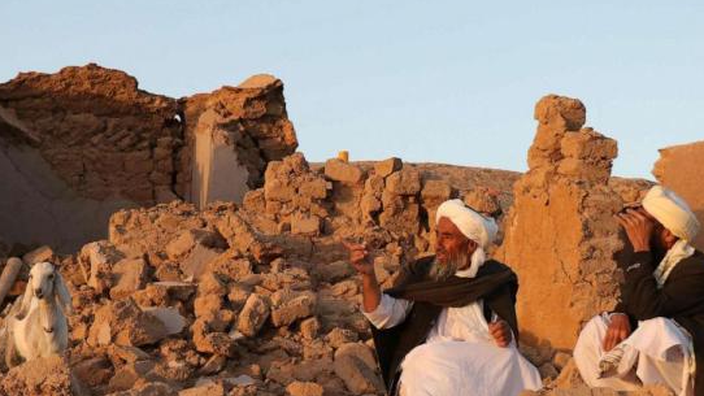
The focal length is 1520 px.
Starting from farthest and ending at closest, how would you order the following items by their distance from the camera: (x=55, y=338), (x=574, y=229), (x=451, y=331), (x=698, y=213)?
(x=698, y=213), (x=574, y=229), (x=55, y=338), (x=451, y=331)

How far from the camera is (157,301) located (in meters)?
11.4

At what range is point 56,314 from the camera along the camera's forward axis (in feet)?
31.1

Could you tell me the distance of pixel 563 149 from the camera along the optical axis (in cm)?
1230

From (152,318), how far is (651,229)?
16.9 feet

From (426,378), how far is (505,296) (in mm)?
592

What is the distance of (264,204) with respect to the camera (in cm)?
1335

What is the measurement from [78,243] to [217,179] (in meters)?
1.64

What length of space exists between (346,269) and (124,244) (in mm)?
1939

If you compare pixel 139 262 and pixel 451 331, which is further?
pixel 139 262

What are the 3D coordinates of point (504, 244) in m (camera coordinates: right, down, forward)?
(1.21, 0.37, 12.03)

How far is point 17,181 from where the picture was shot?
15985mm

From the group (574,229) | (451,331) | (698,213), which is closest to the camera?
(451,331)

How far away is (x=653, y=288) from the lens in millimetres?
6219

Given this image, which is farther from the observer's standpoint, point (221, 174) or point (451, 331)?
point (221, 174)

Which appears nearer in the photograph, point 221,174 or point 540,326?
point 540,326

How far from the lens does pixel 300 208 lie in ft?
43.5

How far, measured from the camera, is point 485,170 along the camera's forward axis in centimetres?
3507

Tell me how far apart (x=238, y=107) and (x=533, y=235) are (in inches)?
239

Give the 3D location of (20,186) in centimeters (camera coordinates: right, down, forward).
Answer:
(-352, -13, 1600)

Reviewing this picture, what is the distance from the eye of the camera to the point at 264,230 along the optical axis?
12.9 metres

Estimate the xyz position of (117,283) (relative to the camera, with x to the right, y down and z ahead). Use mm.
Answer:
(-1864, 681, 11991)

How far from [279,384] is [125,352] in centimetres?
110
